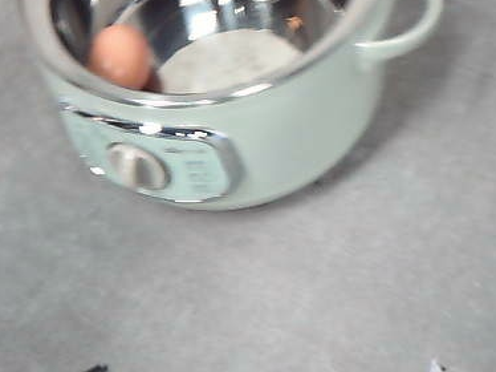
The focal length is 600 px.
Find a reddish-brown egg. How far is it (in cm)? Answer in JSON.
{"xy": [121, 56], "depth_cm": 41.6}
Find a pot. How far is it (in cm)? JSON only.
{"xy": [219, 68], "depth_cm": 47.1}
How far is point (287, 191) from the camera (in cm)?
42.2
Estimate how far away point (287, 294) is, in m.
0.422
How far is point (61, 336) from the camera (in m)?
0.422
